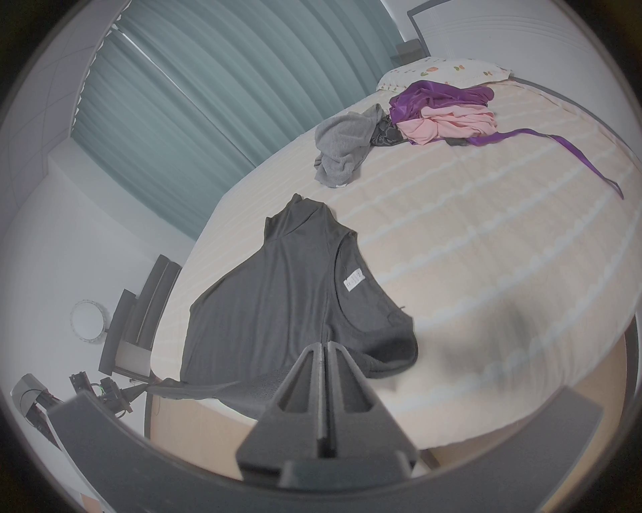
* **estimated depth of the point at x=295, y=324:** 256 mm
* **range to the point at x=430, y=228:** 225 mm
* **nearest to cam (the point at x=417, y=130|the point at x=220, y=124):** The point at x=417, y=130
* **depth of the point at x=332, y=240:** 300 mm
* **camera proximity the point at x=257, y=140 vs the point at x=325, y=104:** The point at x=325, y=104
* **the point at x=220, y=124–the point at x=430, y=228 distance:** 1833 mm
